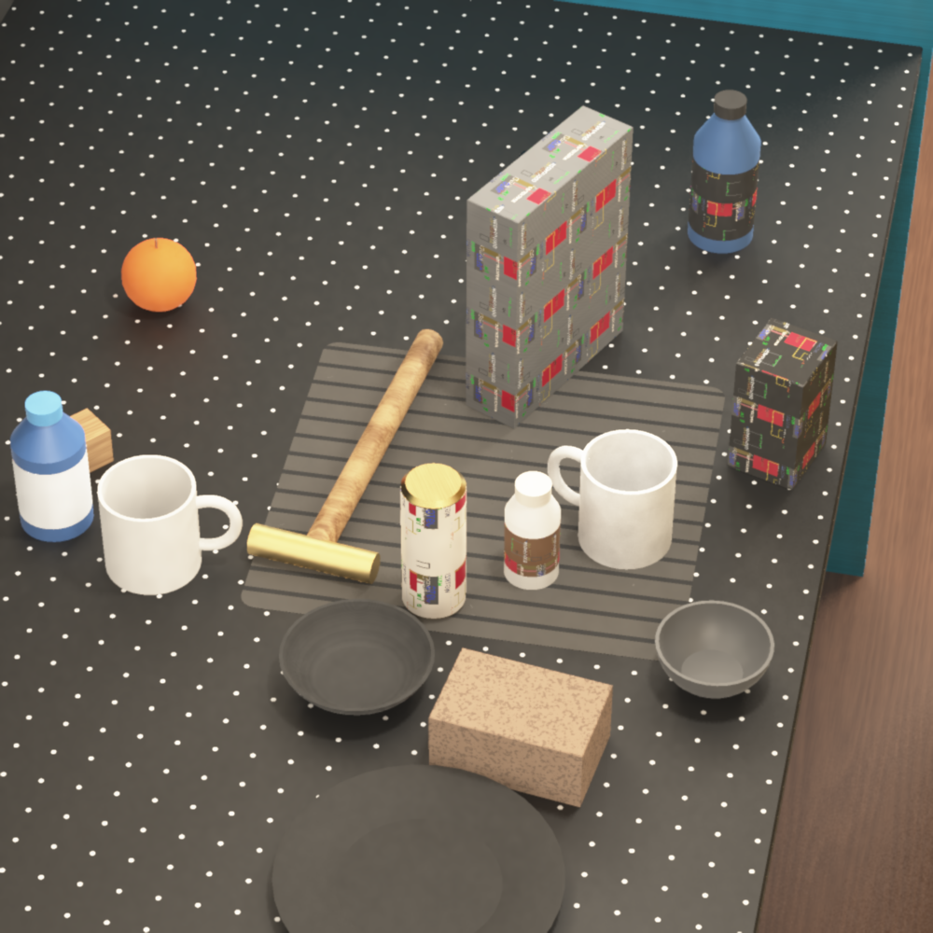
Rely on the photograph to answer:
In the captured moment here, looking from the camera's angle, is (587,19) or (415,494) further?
(587,19)

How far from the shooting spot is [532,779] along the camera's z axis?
2315 millimetres

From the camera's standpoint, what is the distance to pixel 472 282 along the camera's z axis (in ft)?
8.421

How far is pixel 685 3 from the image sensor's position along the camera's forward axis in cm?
311.6

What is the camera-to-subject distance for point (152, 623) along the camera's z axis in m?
2.464

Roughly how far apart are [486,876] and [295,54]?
111.3cm

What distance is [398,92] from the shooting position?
302.3cm

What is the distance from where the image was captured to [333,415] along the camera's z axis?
2657 mm

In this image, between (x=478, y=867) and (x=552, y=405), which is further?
(x=552, y=405)

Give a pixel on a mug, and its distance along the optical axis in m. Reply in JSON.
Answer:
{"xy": [156, 524], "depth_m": 2.437}

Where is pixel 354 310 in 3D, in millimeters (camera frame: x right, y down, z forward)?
(-105, -145, 2767)

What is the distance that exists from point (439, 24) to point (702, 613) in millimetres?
922

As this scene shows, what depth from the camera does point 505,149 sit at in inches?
116.24

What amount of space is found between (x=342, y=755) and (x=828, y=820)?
3.600 ft

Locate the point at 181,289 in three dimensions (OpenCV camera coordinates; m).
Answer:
(-0.262, -0.162, 2.733)

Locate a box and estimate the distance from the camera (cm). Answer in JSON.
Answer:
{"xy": [781, 403], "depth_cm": 253.1}

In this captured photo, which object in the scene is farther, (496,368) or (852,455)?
(852,455)

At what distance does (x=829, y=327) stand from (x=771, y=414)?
0.774 feet

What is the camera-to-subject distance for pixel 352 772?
7.689 feet
